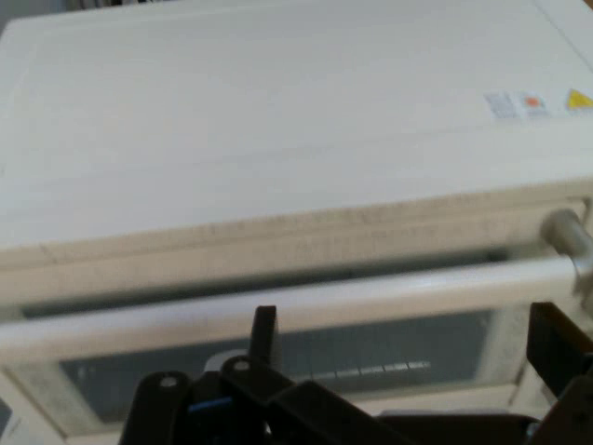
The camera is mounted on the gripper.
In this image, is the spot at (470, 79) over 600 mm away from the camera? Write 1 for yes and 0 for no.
0
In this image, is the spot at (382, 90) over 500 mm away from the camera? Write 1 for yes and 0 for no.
0
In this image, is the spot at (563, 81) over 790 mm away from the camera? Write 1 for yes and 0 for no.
0
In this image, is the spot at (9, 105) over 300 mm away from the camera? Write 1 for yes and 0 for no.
1
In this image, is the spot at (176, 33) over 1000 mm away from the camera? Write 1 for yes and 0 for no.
0
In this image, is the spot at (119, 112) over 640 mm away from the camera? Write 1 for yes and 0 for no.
0
